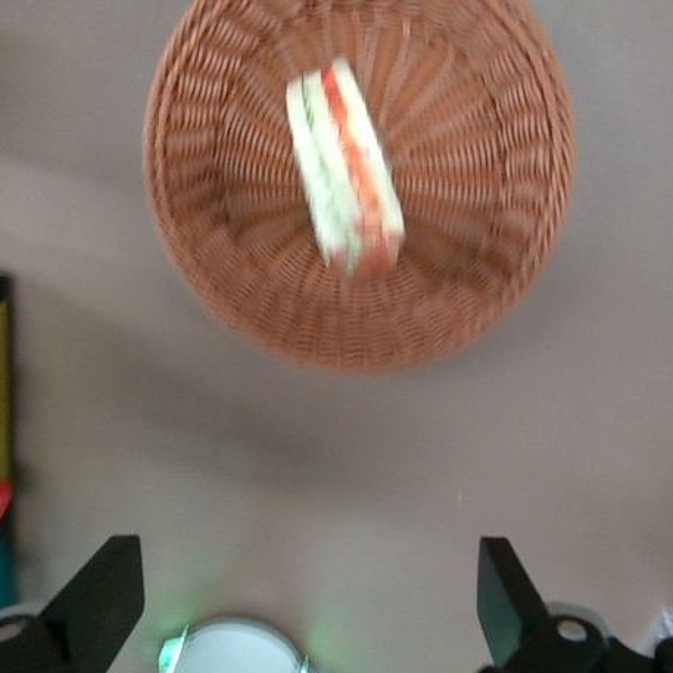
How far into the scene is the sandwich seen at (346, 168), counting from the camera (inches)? It's about 13.6 in away.
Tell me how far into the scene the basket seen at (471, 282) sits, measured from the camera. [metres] The camera is 0.442 m from the basket seen at (471, 282).
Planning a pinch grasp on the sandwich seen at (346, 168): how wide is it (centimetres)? It measures about 5.1 cm.
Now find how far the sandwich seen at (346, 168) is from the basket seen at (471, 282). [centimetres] 14.6 cm or so.
